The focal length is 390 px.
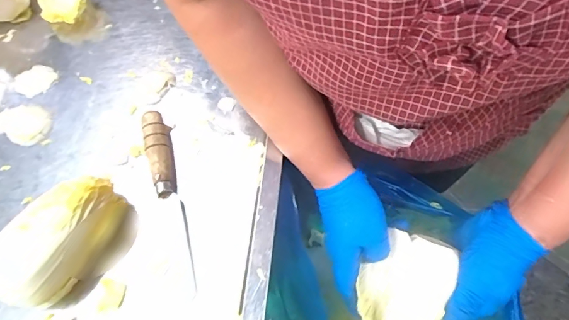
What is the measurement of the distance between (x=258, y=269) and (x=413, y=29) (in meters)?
0.250

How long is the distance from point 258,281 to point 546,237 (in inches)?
9.96

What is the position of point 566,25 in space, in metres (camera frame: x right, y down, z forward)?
(0.134, -0.064, 0.185)

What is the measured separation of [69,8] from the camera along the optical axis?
0.507 meters

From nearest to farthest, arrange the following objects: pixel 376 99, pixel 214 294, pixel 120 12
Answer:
pixel 376 99 < pixel 214 294 < pixel 120 12

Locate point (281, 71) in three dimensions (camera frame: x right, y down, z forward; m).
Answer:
(-0.003, -0.081, 0.352)

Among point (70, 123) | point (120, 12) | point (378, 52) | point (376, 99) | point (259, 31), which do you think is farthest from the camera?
point (120, 12)

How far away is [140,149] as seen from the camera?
1.449 ft

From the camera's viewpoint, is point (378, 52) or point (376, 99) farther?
point (376, 99)

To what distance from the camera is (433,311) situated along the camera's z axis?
38.9 cm

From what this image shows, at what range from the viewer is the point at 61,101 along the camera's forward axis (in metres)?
0.467

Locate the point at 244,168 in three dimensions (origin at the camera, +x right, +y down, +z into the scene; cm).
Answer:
(-4.4, 0.8, 42.5)

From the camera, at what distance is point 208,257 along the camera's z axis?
0.387 m

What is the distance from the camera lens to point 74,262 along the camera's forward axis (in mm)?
363

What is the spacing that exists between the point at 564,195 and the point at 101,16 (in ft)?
1.875

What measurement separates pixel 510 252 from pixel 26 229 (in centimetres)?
43.9

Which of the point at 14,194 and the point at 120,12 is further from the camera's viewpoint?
the point at 120,12

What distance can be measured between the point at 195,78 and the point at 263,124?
0.477 feet

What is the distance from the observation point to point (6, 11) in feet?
1.608

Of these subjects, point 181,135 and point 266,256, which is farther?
point 181,135

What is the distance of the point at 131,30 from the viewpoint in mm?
510

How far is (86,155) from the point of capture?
43.4 centimetres

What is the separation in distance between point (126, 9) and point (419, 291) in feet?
1.657
